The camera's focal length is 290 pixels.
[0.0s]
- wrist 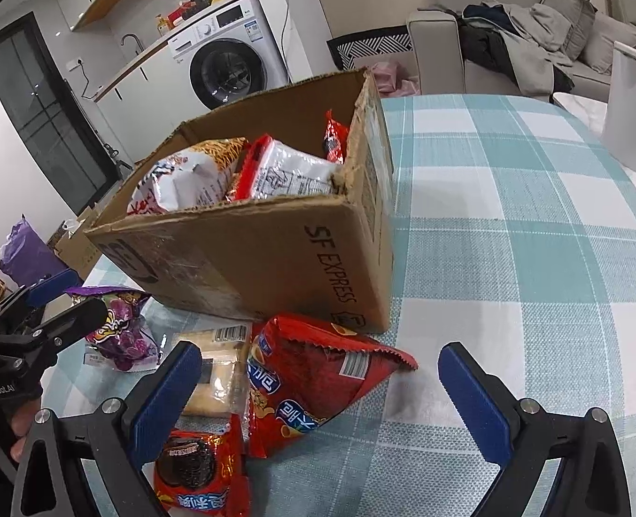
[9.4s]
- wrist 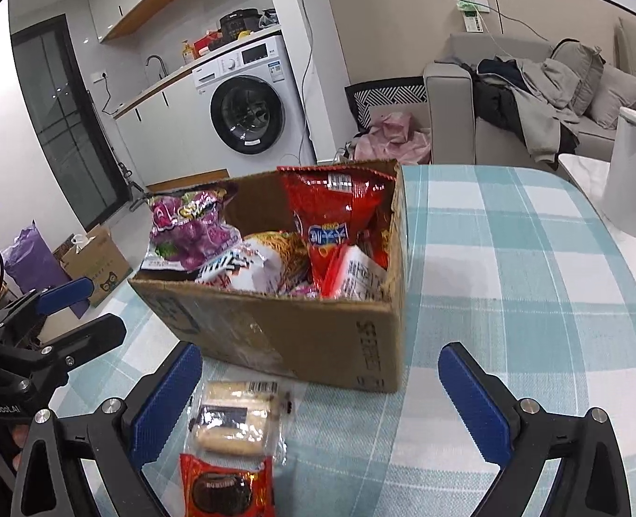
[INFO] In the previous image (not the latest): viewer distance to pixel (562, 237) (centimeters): 15.7
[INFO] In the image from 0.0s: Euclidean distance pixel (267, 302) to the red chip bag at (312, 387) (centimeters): 5.9
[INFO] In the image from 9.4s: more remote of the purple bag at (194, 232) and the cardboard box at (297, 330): purple bag
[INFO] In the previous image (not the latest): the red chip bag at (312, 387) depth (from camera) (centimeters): 11.1
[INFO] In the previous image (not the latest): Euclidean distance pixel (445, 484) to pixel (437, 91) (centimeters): 123.1
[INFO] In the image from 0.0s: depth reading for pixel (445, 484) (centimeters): 9.6
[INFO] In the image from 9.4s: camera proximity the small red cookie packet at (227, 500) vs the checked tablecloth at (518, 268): small red cookie packet
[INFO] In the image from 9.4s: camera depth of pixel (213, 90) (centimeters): 140.5
